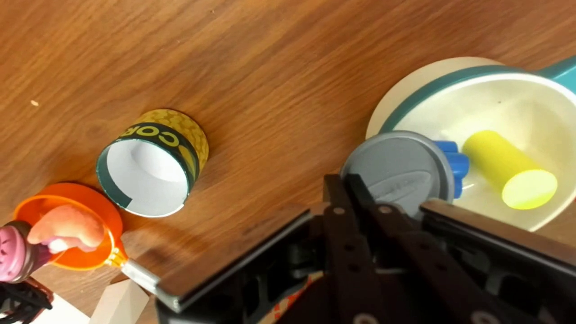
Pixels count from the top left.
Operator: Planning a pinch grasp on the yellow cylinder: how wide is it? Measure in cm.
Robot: 3.1 centimetres
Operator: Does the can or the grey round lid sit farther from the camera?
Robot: the can
